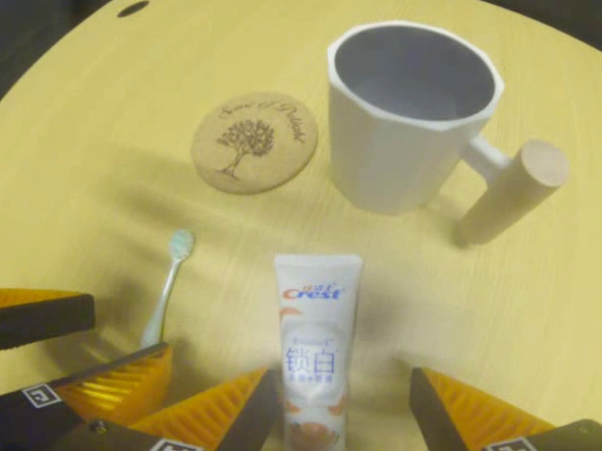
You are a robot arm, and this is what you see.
In this picture, how far from the camera is point (x=496, y=438) in inches? Round it.
Approx. 3 inches
Camera-to-coaster near (x=254, y=142) range in inches? Round it.
Approx. 10 inches
Checking: how far is point (x=404, y=249) from my camera right now in inches? Round it.
Approx. 8 inches
Tell me how far into the scene point (x=331, y=19) sits, measured from the camera. (Unit: inches) Round it.
Approx. 12 inches
please estimate depth for point (x=73, y=97)
(Unit: inches) Round it.
Approx. 12 inches
How much further from the camera does point (x=90, y=68) appear to be than point (x=133, y=220) in inches? Round it.
Approx. 3 inches
How far from the camera would you say point (x=440, y=290) is in inches? Round it.
Approx. 8 inches
